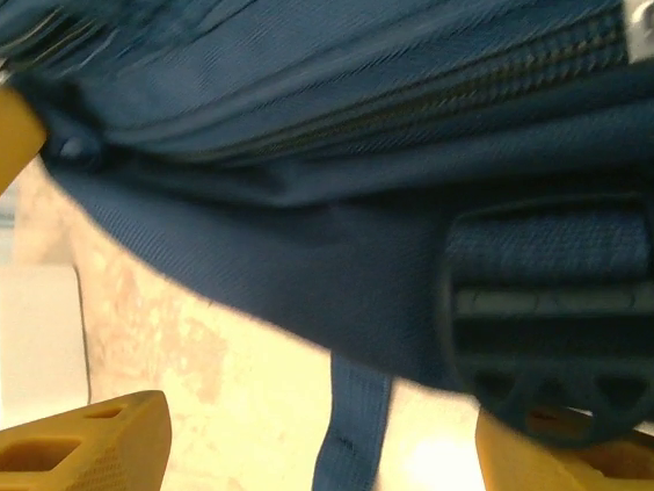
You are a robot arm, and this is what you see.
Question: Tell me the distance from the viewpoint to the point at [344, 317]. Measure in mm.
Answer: ~101 mm

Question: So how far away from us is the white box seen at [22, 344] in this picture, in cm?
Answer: ~32.8 cm

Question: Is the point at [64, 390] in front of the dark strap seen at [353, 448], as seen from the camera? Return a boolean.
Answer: false

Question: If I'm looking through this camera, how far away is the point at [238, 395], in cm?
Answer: ~21.3 cm

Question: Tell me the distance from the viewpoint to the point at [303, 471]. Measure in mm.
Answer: ~182 mm

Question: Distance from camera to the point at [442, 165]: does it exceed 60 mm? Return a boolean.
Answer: true

